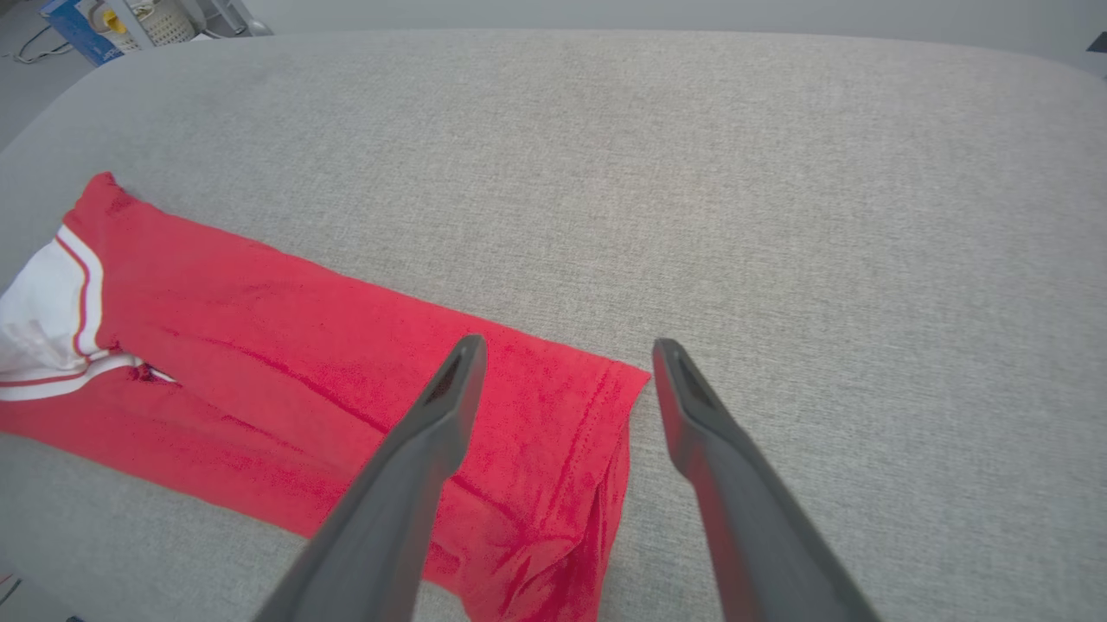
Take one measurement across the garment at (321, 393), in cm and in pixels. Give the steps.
Actual size: about 12.2 cm
Opposite edges: (273, 523), (363, 282)
Size in pixels = sqrt((363 - 273)^2 + (523 - 282)^2) = 257 px
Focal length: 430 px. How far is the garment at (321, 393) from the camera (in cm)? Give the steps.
Depth = focal length * actual size / size in pixels = 430 * 12.2 / 257 = 20.4 cm
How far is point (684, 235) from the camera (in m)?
0.23
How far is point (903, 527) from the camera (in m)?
0.16
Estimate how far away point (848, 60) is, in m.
0.28
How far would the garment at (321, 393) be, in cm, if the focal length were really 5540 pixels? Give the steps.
Depth = focal length * actual size / size in pixels = 5540 * 12.2 / 257 = 263.0 cm
